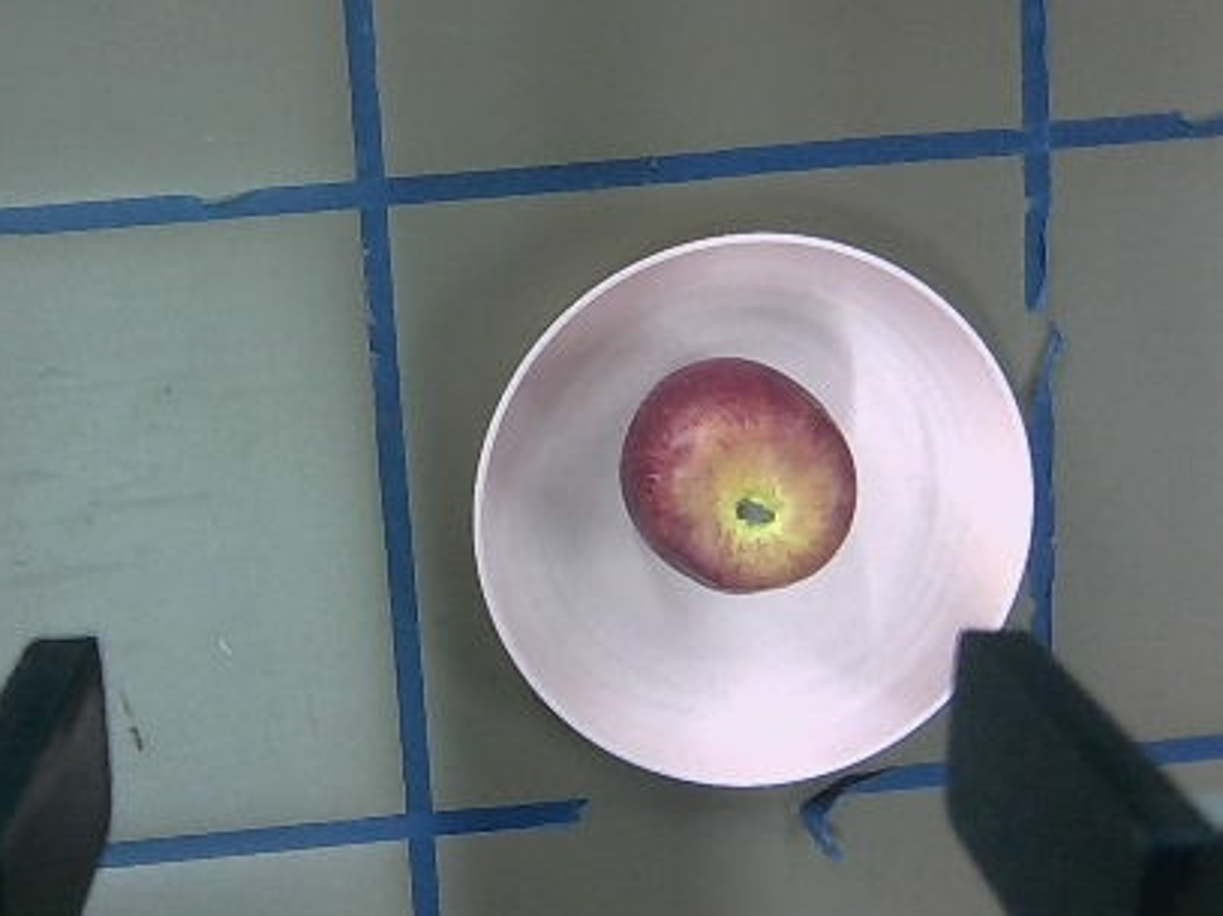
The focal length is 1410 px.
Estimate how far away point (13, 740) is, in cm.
12.1
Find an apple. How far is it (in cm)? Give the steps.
Location: (737, 467)
Edges: (650, 391), (822, 563)
Span in pixels = sqrt((822 - 650)**2 + (563 - 391)**2) = 243 px
True span ~ 7.6 cm
Distance from the camera = focal length * true span / span in pixels = 1410 * 7.6 / 243 = 44.1 cm
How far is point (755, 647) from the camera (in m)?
0.514
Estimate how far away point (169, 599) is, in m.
0.508
